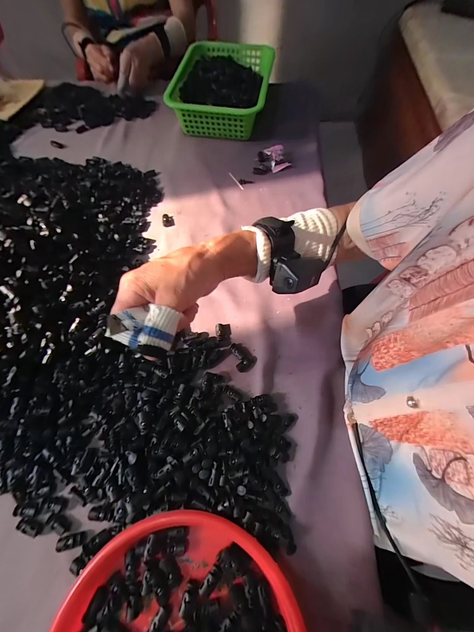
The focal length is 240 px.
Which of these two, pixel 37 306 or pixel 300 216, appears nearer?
pixel 300 216

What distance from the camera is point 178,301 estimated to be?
7.68 inches

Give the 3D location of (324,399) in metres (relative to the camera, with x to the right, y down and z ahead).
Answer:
(0.123, 0.118, 0.337)

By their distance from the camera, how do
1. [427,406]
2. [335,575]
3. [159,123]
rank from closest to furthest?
[427,406] → [335,575] → [159,123]

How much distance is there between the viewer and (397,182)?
0.232 metres

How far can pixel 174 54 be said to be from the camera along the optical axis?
0.772 metres

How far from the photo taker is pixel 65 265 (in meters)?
0.366

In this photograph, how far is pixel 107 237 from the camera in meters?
0.432

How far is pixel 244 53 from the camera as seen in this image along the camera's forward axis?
620 mm

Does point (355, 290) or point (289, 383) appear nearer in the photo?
point (289, 383)

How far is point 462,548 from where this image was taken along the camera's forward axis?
204 millimetres

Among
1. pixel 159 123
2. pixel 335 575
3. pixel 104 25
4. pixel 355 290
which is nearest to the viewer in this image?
pixel 335 575

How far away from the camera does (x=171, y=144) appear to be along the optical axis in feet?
1.847

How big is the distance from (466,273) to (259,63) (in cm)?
79.6

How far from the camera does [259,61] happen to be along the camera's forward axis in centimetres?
63.1

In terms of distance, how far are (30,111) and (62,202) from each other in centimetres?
49.0

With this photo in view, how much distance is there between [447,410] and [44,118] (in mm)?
997

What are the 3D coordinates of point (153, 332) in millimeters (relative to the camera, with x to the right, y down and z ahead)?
(-65, 13, 187)

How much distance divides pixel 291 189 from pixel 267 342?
1.219 feet

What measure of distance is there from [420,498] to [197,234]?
48.6cm

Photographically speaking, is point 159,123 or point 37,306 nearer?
point 37,306

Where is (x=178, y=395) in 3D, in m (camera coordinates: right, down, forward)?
(-0.082, 0.111, 0.335)

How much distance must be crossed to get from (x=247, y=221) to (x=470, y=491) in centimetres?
49.5
